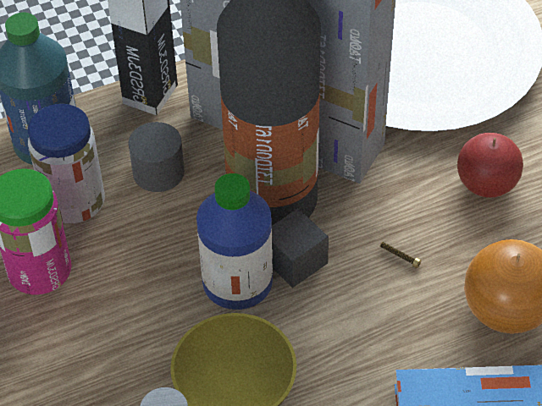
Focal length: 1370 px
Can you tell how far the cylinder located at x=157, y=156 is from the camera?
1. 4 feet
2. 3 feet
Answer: 1. 4 feet
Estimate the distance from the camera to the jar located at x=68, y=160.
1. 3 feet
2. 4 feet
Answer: 2. 4 feet
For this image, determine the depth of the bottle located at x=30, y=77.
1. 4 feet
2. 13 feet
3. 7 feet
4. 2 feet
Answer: 1. 4 feet
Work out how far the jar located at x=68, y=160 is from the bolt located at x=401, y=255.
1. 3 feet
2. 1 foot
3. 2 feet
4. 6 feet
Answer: 2. 1 foot
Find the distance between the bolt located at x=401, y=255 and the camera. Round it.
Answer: 4 feet.
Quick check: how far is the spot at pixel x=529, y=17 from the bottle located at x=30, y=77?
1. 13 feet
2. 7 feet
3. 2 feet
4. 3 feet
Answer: 3. 2 feet
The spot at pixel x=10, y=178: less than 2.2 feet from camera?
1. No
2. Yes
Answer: 1. No
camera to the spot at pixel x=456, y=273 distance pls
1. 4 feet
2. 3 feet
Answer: 1. 4 feet
